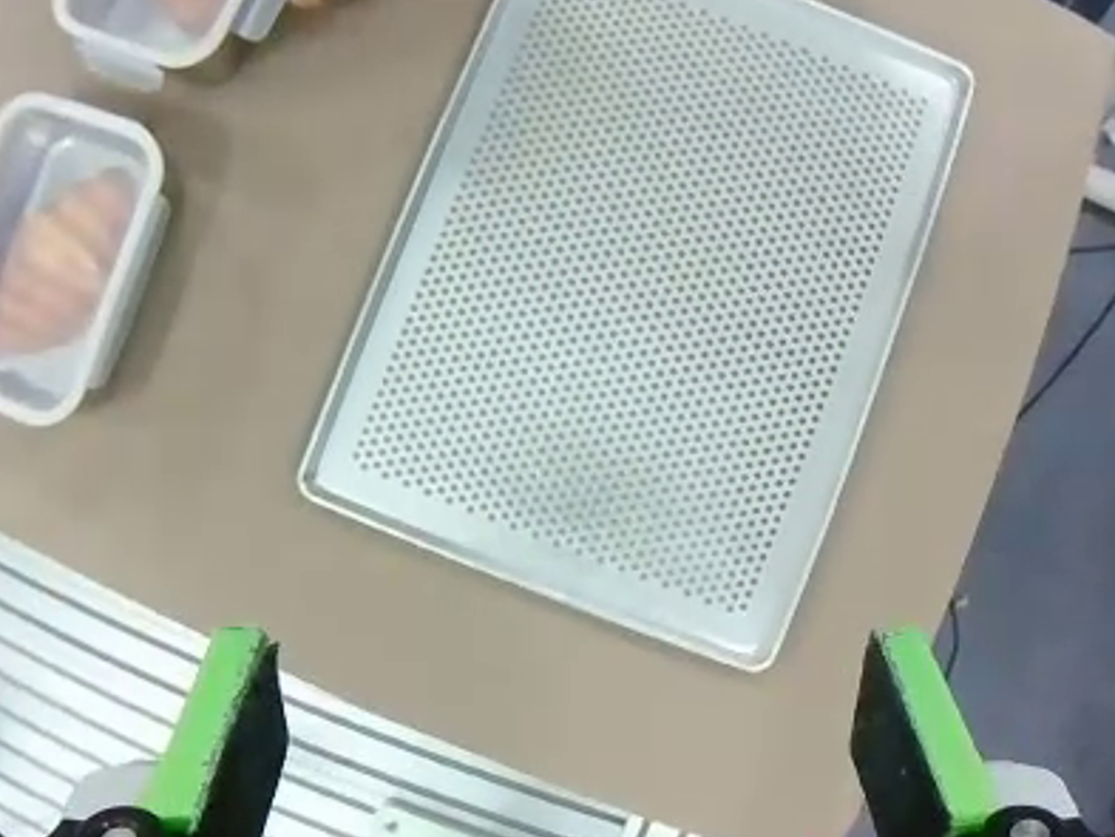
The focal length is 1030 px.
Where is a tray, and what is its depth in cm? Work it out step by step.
Position in the image: (611, 364)
Edge pixels: (412, 192), (879, 378)
Span in the image = √((879 - 412)² + (378 - 192)²) = 503 px
True span ≈ 30.9 cm
Distance from the camera = focal length × true span / span in the image = 1030 × 30.9 / 503 = 63.3 cm
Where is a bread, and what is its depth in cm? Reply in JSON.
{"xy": [63, 251], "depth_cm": 59.8}
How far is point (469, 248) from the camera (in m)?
0.62
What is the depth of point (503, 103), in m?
0.63
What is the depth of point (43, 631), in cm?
74.7
